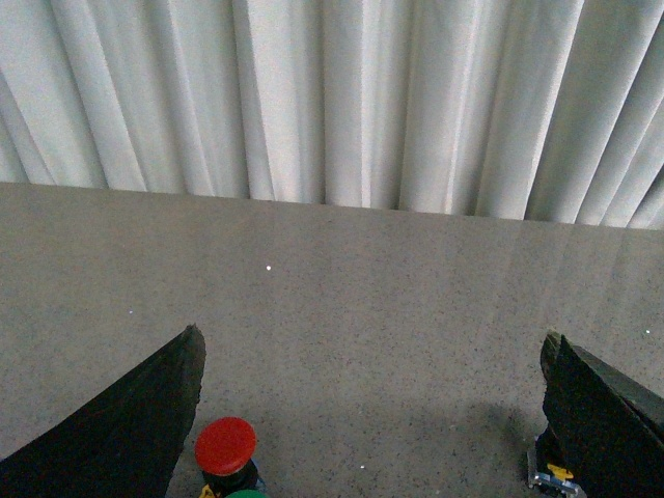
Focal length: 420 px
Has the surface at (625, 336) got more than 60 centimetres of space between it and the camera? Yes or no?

no

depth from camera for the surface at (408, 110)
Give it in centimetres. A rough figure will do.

64 centimetres

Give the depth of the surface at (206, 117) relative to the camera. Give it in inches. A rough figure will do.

26 inches

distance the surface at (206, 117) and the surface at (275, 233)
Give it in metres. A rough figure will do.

0.22 metres

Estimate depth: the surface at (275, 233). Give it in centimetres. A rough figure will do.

64 centimetres

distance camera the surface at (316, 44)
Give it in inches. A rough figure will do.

23 inches

